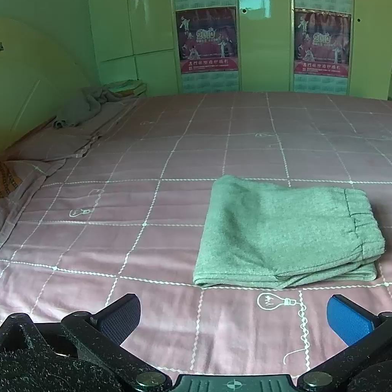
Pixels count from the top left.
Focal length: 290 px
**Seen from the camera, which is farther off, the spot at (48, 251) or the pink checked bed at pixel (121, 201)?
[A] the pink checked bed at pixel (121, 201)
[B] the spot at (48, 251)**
A

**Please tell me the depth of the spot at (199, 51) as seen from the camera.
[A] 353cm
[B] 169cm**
B

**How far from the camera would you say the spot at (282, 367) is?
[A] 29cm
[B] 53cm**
A

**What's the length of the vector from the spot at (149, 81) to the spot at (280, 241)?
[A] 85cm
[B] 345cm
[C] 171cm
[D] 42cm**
C

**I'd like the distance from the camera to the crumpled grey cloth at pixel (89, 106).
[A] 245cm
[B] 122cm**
B

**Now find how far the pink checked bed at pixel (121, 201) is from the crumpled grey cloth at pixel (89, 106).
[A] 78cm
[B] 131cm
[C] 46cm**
A

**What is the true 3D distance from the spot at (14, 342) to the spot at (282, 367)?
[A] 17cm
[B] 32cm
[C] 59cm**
B

